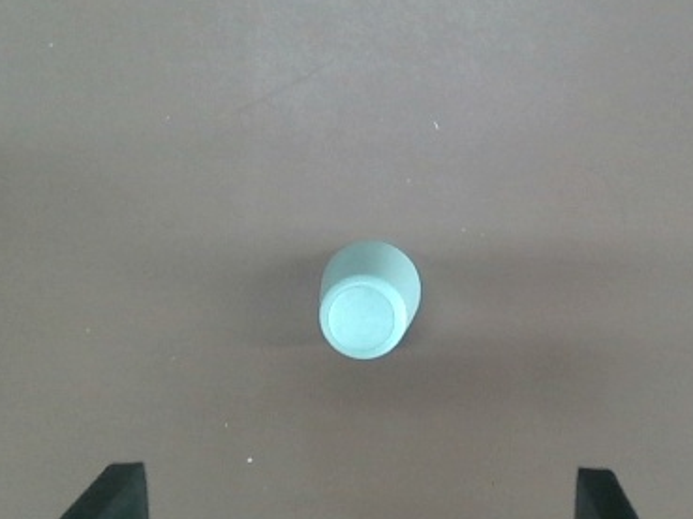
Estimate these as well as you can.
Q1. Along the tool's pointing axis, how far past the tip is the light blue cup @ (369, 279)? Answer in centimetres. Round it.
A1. Approximately 31 cm.

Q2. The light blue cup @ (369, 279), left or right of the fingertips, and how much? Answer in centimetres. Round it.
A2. Probably 2 cm left.

